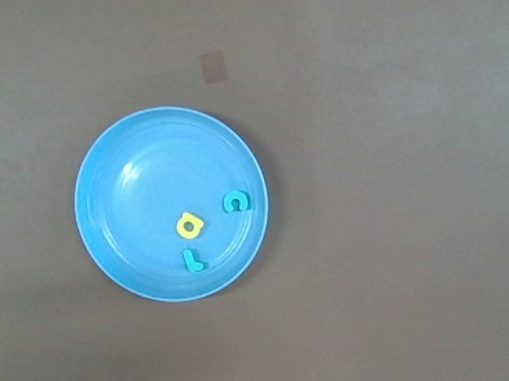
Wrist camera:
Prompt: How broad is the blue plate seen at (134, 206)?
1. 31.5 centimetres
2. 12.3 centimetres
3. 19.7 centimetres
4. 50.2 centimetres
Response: 3. 19.7 centimetres

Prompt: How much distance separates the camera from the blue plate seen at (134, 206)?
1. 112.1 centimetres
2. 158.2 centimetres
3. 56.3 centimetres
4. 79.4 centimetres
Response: 3. 56.3 centimetres

